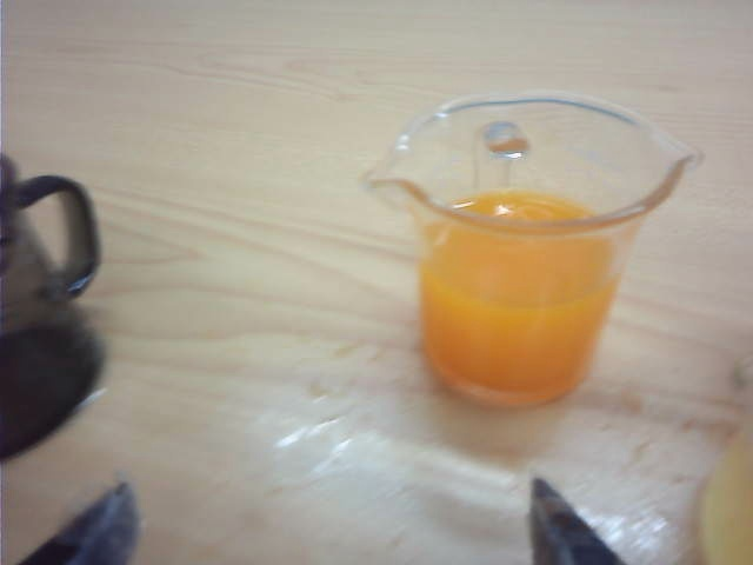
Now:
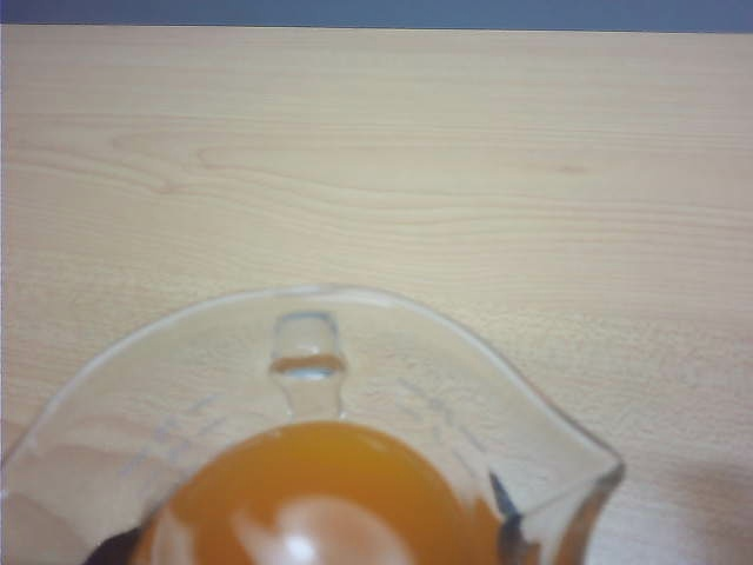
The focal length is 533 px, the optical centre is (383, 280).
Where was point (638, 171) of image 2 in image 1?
[723, 91]
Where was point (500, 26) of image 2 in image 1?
out of view
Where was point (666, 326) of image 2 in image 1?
[736, 189]
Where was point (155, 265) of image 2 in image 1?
[345, 144]
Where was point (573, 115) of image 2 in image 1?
[670, 50]
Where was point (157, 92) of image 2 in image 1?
[312, 30]
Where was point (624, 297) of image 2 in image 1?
[705, 171]
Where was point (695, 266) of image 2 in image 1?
out of view
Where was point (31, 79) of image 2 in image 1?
[205, 19]
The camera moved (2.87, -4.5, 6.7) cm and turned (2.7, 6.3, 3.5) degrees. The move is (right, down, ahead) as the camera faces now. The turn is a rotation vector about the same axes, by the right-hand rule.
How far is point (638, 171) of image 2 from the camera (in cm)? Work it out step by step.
Same point in image 1: (723, 91)
Lens distortion: small
With the camera's turn undone = (723, 91) rotated by (-2.7, -6.3, -3.5) degrees = (631, 112)
Shift in y = 112 − 171 = -59 px
Pixels from centre = 112 − 280 = -168 px
Depth = (focal length × move down − pixels from centre × move ahead) / shift = (533 × (-4.5) − (-168) × 6.7) / (-59) = (-2398.5 − (-1125.6)) / (-59) = -1272.9 / (-59) = 21.6 cm
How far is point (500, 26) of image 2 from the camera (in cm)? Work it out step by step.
Same point in image 1: out of view, so can't triangulate
Estimated depth ≈ 37.3 cm
